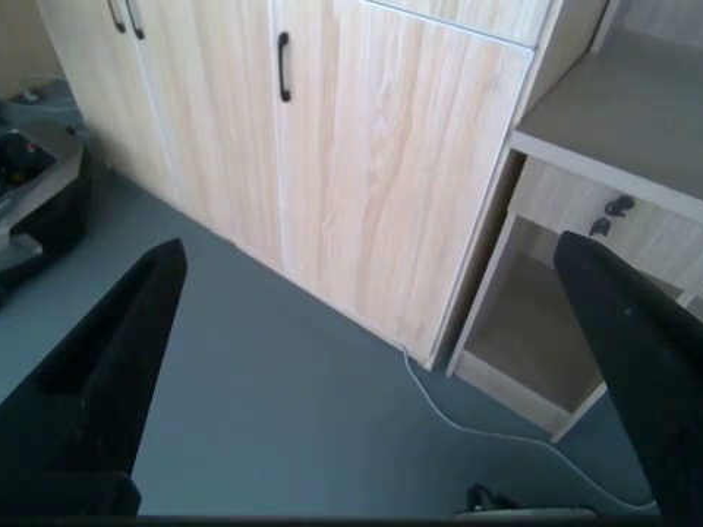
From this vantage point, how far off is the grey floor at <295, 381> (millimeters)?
1134
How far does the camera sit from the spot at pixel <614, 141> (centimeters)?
69.2
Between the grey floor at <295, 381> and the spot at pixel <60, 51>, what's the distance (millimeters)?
1062
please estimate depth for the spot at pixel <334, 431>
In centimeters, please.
106.7
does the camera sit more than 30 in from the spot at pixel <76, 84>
Yes
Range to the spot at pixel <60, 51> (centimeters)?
123.0
